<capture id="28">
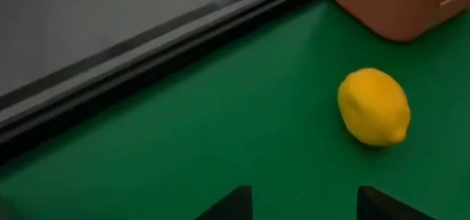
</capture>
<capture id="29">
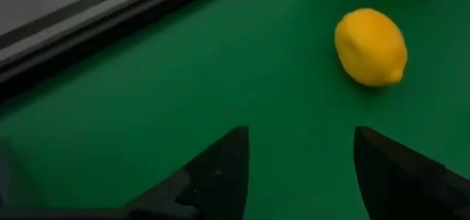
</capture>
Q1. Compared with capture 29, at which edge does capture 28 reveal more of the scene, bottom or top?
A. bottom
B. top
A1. B

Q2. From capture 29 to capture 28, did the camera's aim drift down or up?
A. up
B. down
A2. A

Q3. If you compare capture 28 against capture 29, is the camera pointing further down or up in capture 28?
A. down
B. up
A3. B

